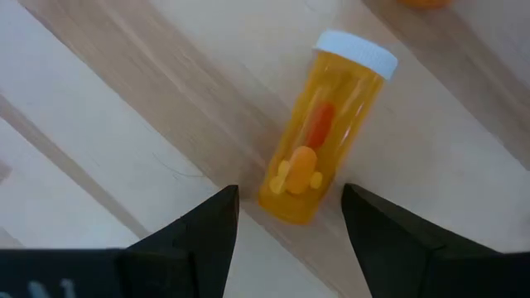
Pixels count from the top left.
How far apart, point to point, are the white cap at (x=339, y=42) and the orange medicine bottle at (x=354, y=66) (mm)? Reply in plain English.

About 9 millimeters.

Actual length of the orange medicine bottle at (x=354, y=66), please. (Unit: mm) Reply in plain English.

About 65 millimeters, I think.

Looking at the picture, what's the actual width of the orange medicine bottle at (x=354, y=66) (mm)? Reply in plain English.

Looks like 23 millimeters.

